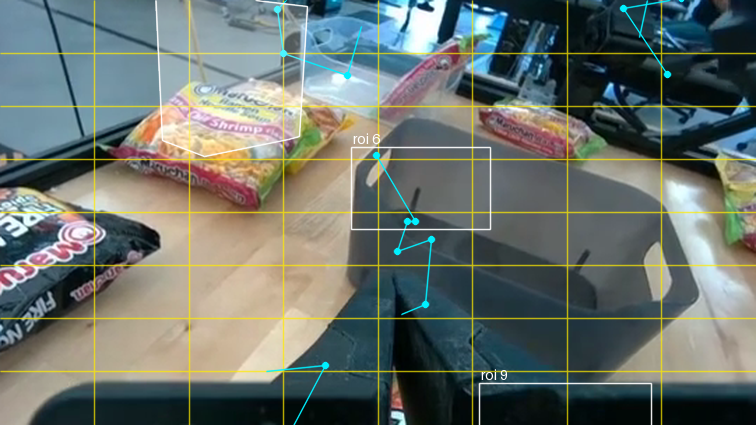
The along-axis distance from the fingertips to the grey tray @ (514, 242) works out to 26 cm.
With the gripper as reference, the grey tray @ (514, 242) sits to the right.
